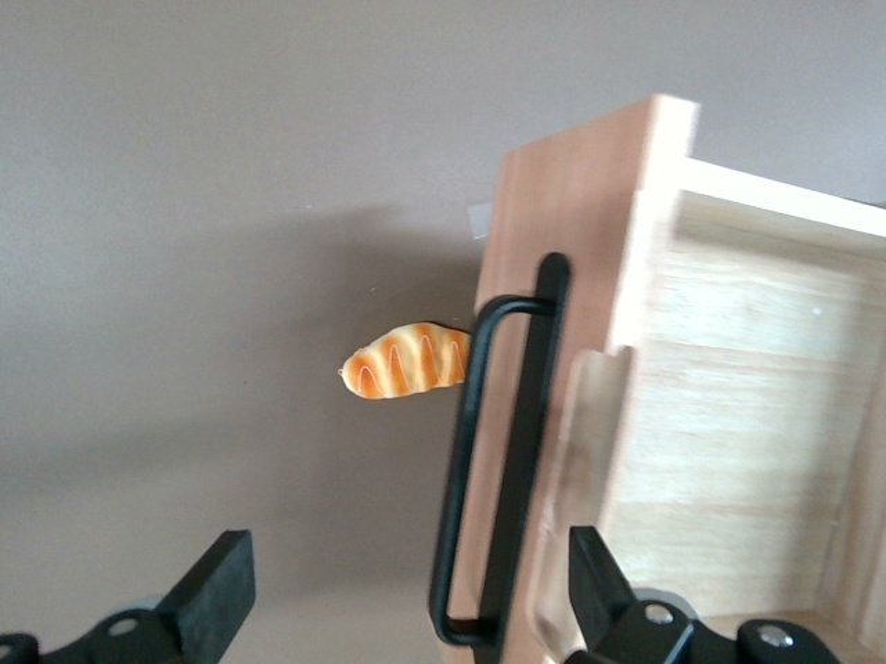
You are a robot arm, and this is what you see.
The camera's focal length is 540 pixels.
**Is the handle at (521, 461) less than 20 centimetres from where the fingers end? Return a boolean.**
true

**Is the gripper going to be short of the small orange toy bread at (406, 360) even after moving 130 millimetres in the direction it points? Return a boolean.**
true

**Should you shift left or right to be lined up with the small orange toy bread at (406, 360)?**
For the small orange toy bread at (406, 360), it's left.

